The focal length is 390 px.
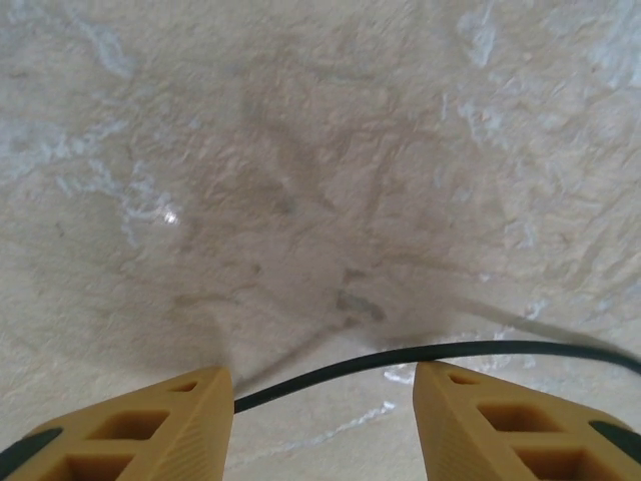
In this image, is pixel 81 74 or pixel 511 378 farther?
pixel 511 378

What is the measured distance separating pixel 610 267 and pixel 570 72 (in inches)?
1.86

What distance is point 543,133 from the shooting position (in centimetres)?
8.1

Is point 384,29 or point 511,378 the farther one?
point 511,378

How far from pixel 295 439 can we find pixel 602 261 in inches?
3.62

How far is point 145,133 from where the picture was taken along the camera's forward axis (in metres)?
0.079

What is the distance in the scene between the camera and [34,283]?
0.299 ft

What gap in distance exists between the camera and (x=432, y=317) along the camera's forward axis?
96 millimetres

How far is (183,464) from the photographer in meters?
0.065

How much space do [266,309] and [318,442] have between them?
46 mm

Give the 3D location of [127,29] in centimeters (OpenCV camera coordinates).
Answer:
(-3.5, -3.9, 7.2)

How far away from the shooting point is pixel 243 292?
0.093m

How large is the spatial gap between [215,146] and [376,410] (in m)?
0.080

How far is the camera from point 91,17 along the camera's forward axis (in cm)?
7.2

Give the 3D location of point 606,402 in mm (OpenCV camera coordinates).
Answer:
(81, 46, 107)

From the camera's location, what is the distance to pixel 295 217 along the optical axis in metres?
0.086
